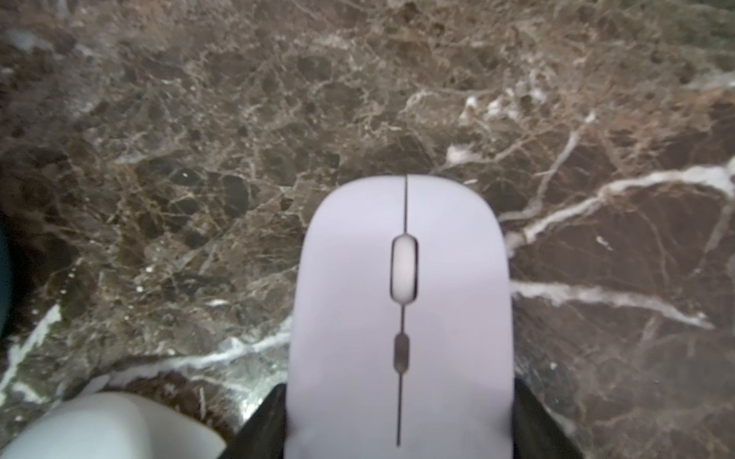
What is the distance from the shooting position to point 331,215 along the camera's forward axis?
3.66 inches

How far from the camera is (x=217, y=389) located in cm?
12.1

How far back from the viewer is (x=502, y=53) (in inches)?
4.25

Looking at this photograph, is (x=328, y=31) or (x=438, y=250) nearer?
(x=438, y=250)

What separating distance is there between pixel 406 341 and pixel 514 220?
0.06 m

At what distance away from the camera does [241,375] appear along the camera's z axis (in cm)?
12.0

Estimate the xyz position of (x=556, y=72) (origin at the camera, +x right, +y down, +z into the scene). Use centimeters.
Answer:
(6.5, -5.0, 10.7)

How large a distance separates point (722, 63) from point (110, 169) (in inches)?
8.35

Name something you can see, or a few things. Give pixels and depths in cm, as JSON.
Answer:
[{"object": "pale mouse", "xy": [398, 325], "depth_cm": 8.3}]

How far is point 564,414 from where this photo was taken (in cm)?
11.3

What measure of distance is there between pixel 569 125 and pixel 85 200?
0.549ft

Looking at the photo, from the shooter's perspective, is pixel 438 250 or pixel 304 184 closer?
pixel 438 250

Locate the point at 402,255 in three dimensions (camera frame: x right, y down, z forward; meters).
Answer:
(0.009, 0.006, 0.087)

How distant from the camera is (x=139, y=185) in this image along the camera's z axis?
0.391 feet

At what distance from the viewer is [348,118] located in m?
0.11

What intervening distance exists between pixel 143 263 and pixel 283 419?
0.07 meters

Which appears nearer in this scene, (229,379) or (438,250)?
(438,250)

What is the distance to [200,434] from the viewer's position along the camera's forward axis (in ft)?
0.38
